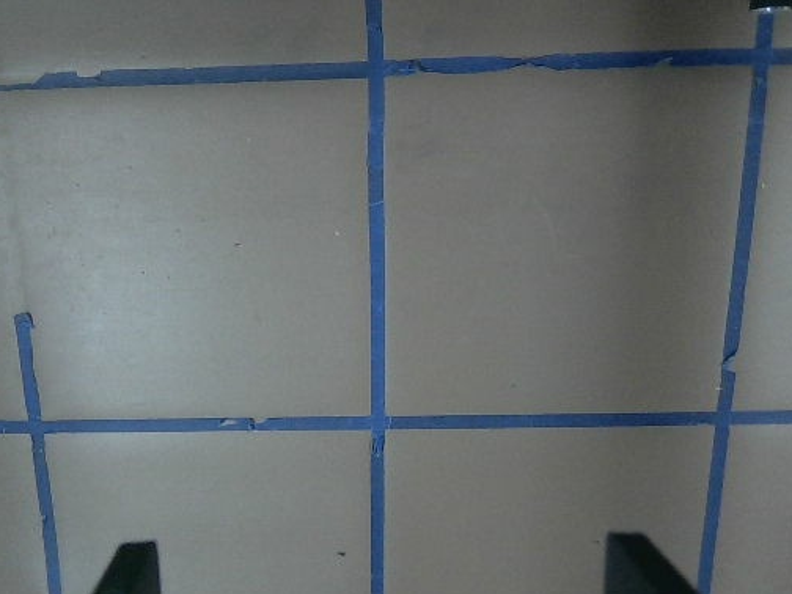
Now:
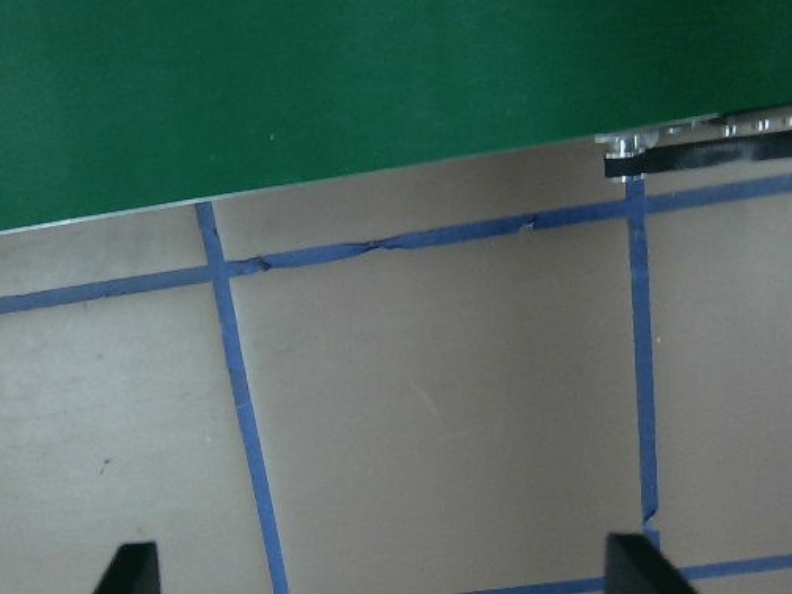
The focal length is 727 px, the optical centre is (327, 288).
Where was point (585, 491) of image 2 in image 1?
[674, 325]
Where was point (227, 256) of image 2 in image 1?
[386, 55]
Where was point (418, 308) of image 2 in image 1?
[553, 128]
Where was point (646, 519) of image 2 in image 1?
[726, 358]
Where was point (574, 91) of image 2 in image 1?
out of view
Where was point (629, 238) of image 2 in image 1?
[752, 84]
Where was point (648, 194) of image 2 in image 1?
[774, 46]
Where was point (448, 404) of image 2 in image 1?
[564, 225]
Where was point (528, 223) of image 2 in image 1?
[665, 59]
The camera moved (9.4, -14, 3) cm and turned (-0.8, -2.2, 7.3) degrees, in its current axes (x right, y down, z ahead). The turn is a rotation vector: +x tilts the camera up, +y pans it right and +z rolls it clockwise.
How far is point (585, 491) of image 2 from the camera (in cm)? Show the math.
In image 1: (674, 325)
Lens distortion: small
Without the rotation = (674, 325) rotated by (0.8, 2.2, -7.3) degrees = (710, 268)
Parallax in y = 268 - 491 = -223 px
Pixels from centre = 268 - 288 = -20 px
Depth = (focal length * move down - pixels from centre * move ahead) / parallax = (727 * (-14) - (-20) * 3) / (-223) = (-10178 - (-60)) / (-223) = -10118 / (-223) = 45.4 cm
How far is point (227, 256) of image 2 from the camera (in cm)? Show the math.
In image 1: (386, 55)
Lens distortion: small
Without the rotation = (386, 55) rotated by (0.8, 2.2, -7.3) degrees = (383, 36)
Parallax in y = 36 - 256 = -220 px
Pixels from centre = 36 - 288 = -252 px
Depth = (focal length * move down - pixels from centre * move ahead) / parallax = (727 * (-14) - (-252) * 3) / (-220) = (-10178 - (-756)) / (-220) = -9422 / (-220) = 42.8 cm
